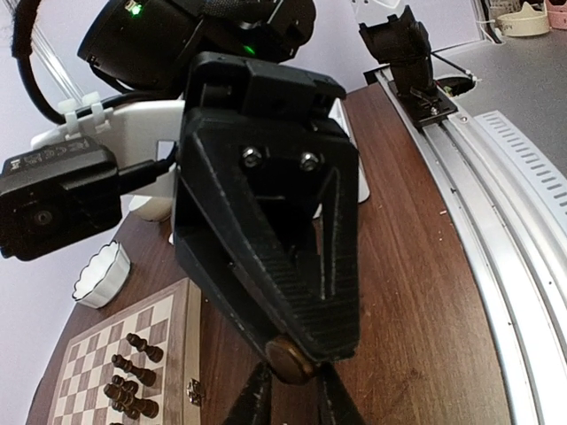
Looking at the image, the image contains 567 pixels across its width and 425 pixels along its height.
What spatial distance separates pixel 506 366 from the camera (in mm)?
141

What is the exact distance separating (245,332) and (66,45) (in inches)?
36.83

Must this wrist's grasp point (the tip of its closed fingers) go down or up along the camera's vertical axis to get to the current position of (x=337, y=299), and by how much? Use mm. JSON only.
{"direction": "up", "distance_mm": 31}

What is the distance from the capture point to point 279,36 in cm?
16.4

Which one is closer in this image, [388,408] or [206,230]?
[206,230]

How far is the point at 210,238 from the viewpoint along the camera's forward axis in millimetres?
120

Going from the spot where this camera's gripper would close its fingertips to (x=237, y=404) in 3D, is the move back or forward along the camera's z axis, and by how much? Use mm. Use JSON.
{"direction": "back", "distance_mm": 26}

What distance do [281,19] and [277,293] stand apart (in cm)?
16.8

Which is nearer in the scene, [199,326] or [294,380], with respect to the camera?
[294,380]

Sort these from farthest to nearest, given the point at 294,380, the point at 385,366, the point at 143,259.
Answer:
1. the point at 143,259
2. the point at 385,366
3. the point at 294,380

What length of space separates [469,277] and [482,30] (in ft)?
2.030

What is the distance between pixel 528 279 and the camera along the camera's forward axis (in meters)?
0.170

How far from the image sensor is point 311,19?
0.177 m

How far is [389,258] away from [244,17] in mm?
221

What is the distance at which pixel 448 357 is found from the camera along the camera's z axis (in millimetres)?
169

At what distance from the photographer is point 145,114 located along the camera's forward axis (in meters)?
0.106

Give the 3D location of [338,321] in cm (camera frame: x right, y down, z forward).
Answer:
(1.3, 2.7, 7.7)

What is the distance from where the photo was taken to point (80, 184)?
8.3cm

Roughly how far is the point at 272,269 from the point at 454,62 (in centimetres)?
59.9

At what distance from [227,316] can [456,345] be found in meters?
0.161

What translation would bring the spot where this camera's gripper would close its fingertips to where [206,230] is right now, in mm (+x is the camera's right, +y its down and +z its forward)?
(-37, -49, 30)

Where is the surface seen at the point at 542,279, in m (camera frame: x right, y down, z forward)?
(0.183, 0.042, 0.162)

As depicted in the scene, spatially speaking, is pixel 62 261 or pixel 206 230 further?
pixel 62 261

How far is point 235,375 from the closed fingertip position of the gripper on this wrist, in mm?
176

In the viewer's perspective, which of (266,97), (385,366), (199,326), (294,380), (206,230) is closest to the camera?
(294,380)

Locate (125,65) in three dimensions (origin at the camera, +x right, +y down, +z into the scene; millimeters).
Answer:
(-90, -84, 129)

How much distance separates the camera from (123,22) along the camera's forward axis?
0.112 metres
